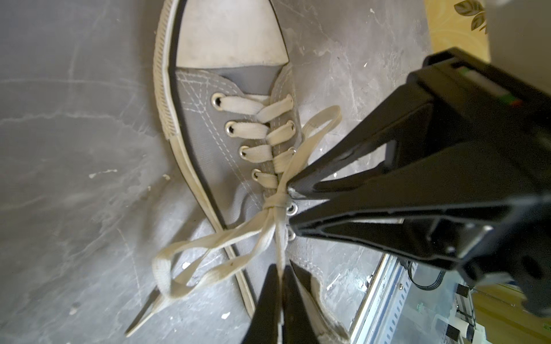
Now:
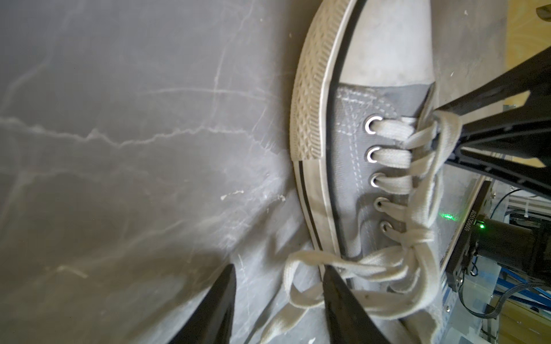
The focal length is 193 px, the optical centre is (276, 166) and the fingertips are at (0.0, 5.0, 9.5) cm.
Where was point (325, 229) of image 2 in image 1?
[203, 200]
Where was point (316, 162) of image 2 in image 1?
[176, 139]
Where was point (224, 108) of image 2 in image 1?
[84, 96]
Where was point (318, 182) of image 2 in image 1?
[182, 156]
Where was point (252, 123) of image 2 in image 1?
[119, 109]
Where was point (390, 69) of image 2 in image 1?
[219, 53]
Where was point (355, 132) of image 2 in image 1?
[205, 109]
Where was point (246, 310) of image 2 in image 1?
[135, 282]
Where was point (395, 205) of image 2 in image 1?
[263, 174]
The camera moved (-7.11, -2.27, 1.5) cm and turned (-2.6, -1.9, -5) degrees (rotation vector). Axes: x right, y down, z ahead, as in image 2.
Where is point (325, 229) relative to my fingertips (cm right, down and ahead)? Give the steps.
Same point in image 1: (203, 200)
Lens distortion: small
Without the rotation = (203, 200) rotated by (2.6, 1.9, 5) degrees = (208, 185)
Parallax in x = 208 - 325 = -117 px
Pixels from centre = 208 - 276 = -68 px
Depth = (focal length * move right - pixels from centre * move ahead) / parallax = (193 * (-7.11) - (-68) * 1.5) / (-117) = (-1372.23 - (-102)) / (-117) = -1270.23 / (-117) = 10.9 cm
Right of the camera: about 2.8 cm
Down from the camera: about 3.3 cm
From the fingertips = (right, down, depth) - fingertips = (2.8, 3.3, 10.9) - (0.0, 5.0, 9.5) = (2.8, -1.7, 1.4) cm
Would closing now pinch that exact spot? no
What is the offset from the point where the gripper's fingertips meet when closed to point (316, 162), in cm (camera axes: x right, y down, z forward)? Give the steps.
Same point in image 1: (176, 139)
Lens distortion: small
Without the rotation = (176, 139) rotated by (2.6, 1.9, 5) degrees = (186, 122)
Parallax in x = 186 - 316 = -130 px
Pixels from centre = 186 - 276 = -90 px
Depth = (focal length * move right - pixels from centre * move ahead) / parallax = (193 * (-7.11) - (-90) * 1.5) / (-130) = (-1372.23 - (-135)) / (-130) = -1237.23 / (-130) = 9.5 cm
Right of the camera = (x - centre x) * depth / focal length = (316 - 276) * 9.5 / 193 = 2.0 cm
Down from the camera = (y - centre y) * depth / focal length = (162 - 166) * 9.5 / 193 = -0.2 cm
From the fingertips = (right, down, depth) - fingertips = (2.0, -0.2, 9.5) - (0.0, 5.0, 9.5) = (2.0, -5.2, 0.0) cm
Would closing now pinch that exact spot? no
